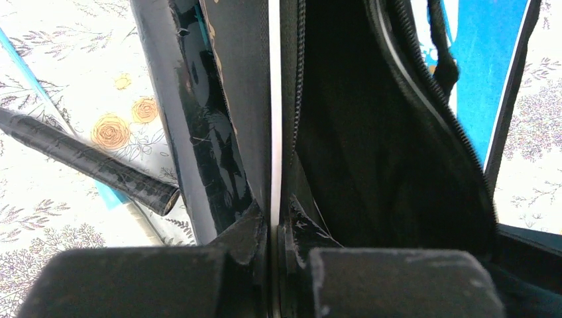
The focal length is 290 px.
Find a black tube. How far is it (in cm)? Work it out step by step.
Location: (153, 192)
Opposite edges: (80, 171), (91, 147)
Size in pixels = √((91 - 80)² + (171 - 147)²) = 26 px
True size ≈ 2.3 cm
Depth = focal length · true size / size in pixels = 290 · 2.3 / 26 = 25.7 cm
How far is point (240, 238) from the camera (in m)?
0.084
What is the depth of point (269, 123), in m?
0.097
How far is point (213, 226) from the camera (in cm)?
25.2
